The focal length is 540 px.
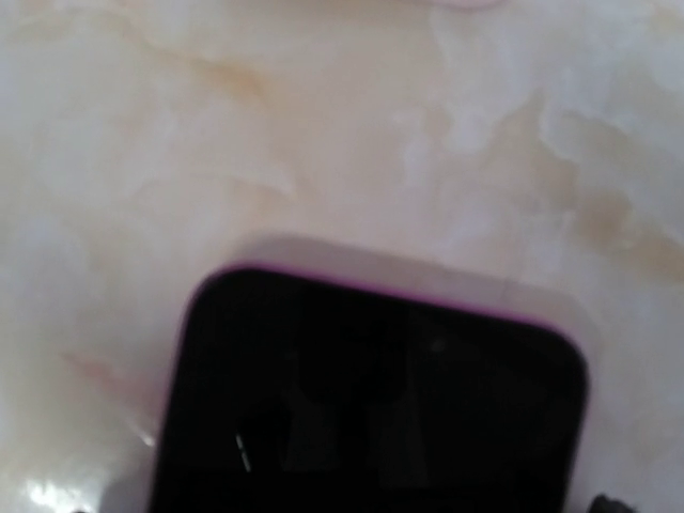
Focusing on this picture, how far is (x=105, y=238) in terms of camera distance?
0.101m

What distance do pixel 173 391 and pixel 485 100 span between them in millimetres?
80

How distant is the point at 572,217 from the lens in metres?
0.101

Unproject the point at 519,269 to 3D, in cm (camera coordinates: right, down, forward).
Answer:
(3.5, 0.2, 10.0)

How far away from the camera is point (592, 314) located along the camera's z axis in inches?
3.89

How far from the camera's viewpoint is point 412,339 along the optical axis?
9.2 cm

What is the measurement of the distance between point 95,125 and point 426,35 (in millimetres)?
69

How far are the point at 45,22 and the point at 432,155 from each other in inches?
3.49

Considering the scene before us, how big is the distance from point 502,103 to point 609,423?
0.066m

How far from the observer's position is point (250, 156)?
0.336ft

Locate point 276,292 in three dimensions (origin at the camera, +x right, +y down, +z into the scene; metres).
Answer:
(-0.010, 0.006, 0.092)

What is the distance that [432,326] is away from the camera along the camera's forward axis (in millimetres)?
92

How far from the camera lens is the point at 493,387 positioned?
90 millimetres

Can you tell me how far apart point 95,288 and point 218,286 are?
28 mm

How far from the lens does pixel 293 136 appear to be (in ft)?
0.337

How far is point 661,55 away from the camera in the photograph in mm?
104

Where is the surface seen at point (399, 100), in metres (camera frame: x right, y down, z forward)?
(0.012, -0.030, 0.103)

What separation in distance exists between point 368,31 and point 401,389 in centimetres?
6.9
